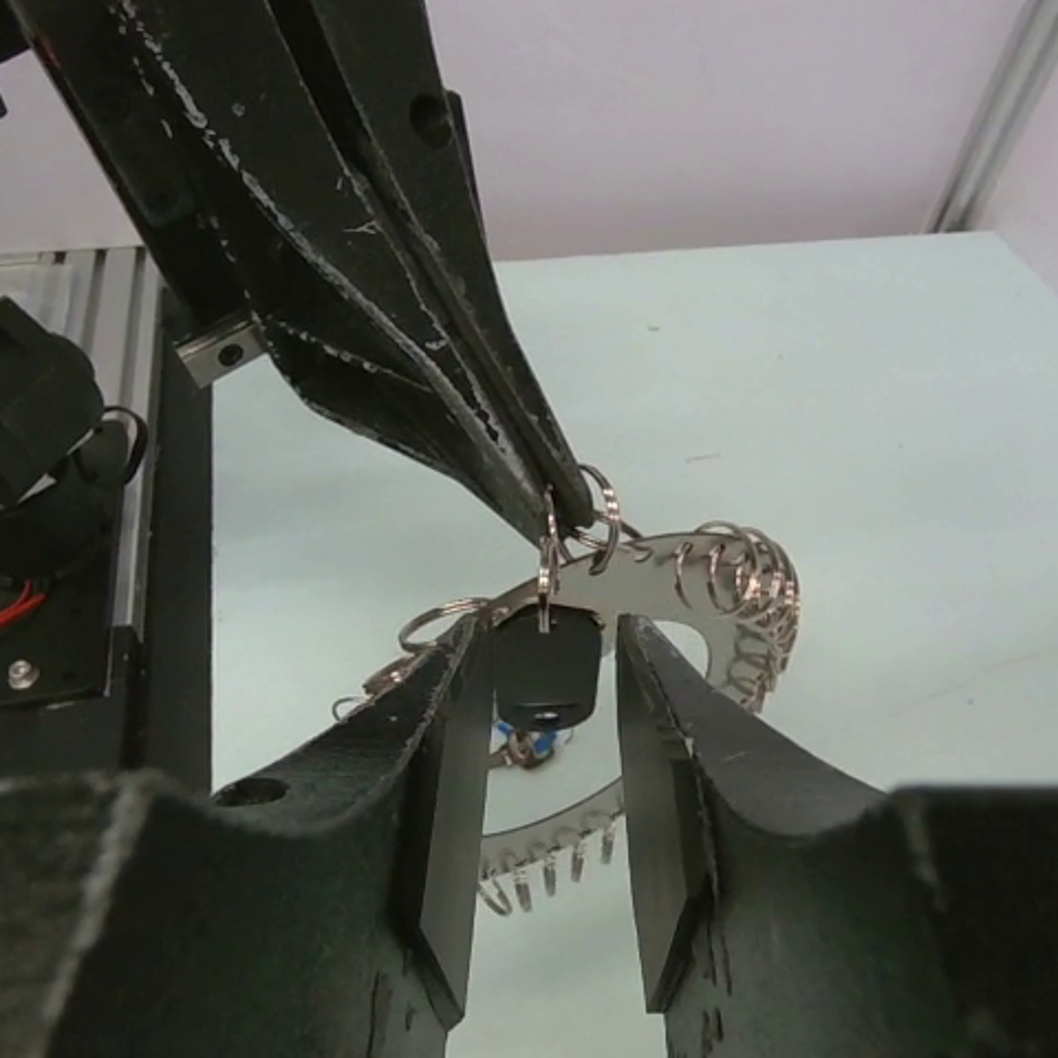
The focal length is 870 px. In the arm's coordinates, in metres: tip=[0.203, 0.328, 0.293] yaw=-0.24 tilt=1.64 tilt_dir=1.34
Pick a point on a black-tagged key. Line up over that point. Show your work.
Black-tagged key: pixel (552, 673)
Where the gripper would land: (501, 1032)
Error right in the image ~ 0.002 m
Error up in the image ~ 0.013 m
Image right, in the arm's axes = (cos(yaw), sin(yaw)) = (cos(-0.24), sin(-0.24)) = (0.971, -0.238)
Image up, in the arm's axes = (-sin(yaw), cos(yaw)) = (0.238, 0.971)
Move = error right * image right + error up * image up = 0.002 * (0.971, -0.238) + 0.013 * (0.238, 0.971) = (0.005, 0.012) m
New position = tip + move = (0.203, 0.328) + (0.005, 0.012) = (0.208, 0.340) m
Distance to move = sqrt(0.005**2 + 0.012**2) = 0.013 m
Lined up already (within 0.02 m)? 0.013 < 0.02, so yes
